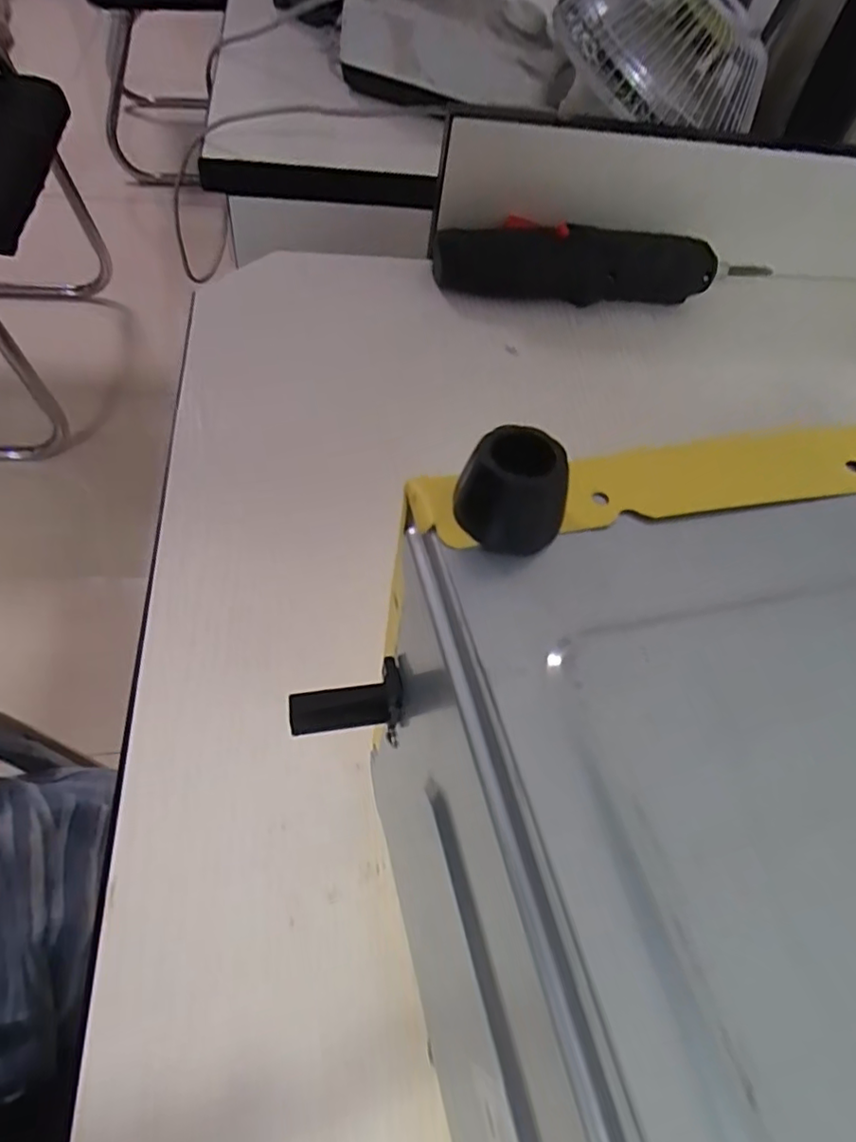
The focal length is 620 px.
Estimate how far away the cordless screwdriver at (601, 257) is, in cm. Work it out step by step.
Opposite edges: (434, 244), (771, 274)
Actual size parallel to the image plane ≈ 23.2 cm
Size in pixels = √((771 − 434)² + (274 − 244)²) = 338 px
Distance from the camera = focal length × actual size / size in pixels = 620 × 23.2 / 338 = 42.6 cm
